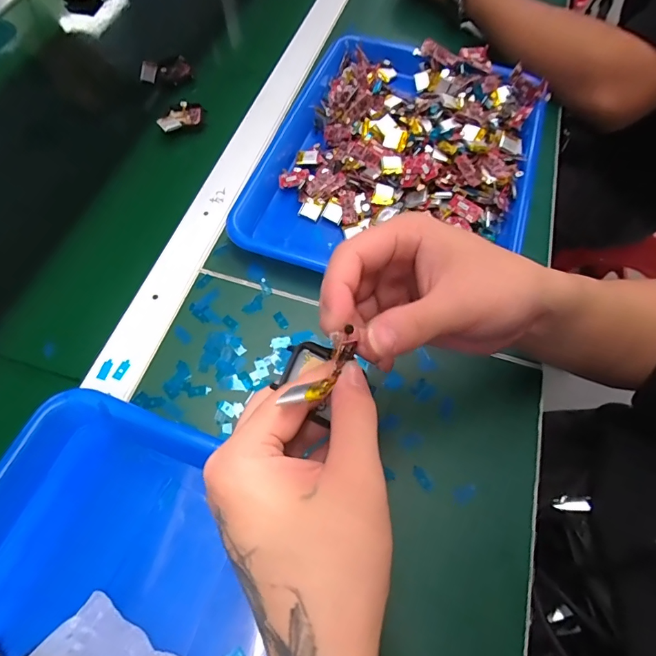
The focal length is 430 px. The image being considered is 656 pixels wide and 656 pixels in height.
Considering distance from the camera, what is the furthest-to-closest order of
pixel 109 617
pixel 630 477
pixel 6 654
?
pixel 630 477
pixel 6 654
pixel 109 617

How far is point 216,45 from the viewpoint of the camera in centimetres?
121.5

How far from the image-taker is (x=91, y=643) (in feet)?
0.716

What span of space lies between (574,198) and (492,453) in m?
0.543

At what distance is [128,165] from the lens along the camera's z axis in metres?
0.627

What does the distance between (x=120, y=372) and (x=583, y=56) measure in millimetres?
533

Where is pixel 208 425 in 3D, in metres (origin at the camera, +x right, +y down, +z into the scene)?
(-0.089, 0.072, 0.316)

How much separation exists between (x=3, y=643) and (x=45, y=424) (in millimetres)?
123

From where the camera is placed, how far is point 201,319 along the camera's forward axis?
1.160 ft

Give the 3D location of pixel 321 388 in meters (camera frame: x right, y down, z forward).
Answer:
(-0.003, 0.024, 0.175)

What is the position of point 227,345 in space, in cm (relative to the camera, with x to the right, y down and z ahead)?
(-8.2, 1.4, 34.4)

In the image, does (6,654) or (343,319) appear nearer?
(343,319)

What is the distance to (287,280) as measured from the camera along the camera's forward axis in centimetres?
37.1

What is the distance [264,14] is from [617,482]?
1.200m

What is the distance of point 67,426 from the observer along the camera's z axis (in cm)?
28.9

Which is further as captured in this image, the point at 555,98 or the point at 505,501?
the point at 555,98

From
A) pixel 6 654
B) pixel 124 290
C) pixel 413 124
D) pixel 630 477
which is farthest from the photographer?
pixel 124 290

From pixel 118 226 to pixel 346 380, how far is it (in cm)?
59.8

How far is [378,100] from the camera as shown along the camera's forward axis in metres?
0.430

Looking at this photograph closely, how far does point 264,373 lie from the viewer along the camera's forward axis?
33.5 centimetres

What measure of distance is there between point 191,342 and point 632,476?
35.7cm

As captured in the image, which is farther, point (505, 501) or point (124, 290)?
point (124, 290)

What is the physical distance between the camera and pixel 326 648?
14.6 cm
